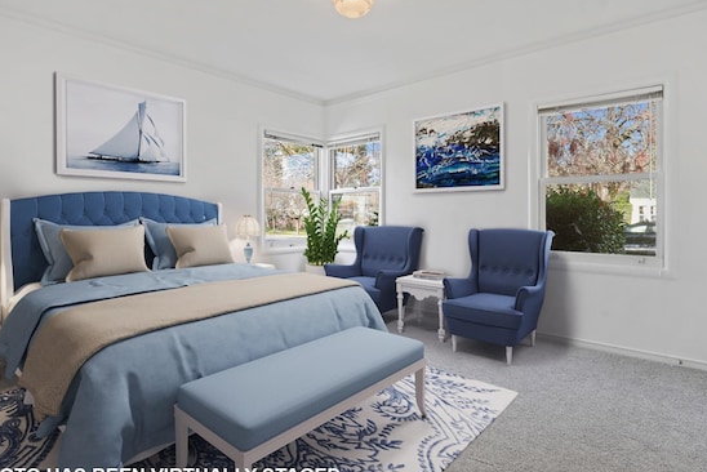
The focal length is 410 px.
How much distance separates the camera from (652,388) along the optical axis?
2.71 meters

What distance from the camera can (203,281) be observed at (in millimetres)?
2994

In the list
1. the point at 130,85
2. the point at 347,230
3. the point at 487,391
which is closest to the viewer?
the point at 487,391

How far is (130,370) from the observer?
5.94 ft

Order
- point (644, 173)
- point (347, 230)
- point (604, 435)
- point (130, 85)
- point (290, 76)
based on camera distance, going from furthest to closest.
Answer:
1. point (347, 230)
2. point (290, 76)
3. point (130, 85)
4. point (644, 173)
5. point (604, 435)

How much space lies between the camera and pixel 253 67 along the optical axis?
14.2ft

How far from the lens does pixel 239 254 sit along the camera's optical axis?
15.1ft

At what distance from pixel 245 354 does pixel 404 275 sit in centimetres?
250

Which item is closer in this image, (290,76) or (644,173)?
(644,173)

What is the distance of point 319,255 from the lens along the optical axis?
5104mm

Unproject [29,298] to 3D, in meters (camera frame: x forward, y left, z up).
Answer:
(2.57, 1.96, -0.37)

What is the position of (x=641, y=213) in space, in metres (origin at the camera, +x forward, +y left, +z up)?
(3.31, -2.42, 0.19)

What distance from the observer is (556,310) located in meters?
3.68

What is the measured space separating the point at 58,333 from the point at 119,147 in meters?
2.28

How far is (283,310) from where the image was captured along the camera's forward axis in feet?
8.04

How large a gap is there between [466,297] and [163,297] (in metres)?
2.47

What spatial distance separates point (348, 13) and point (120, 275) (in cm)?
251

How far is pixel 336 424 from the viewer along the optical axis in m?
2.36

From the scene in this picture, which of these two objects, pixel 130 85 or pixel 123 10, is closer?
pixel 123 10

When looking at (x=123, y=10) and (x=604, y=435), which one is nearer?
(x=604, y=435)

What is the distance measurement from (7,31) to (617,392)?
5.14 metres

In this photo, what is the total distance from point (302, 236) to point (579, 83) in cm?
363

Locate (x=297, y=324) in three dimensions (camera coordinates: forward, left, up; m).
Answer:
(2.45, 0.33, -0.52)
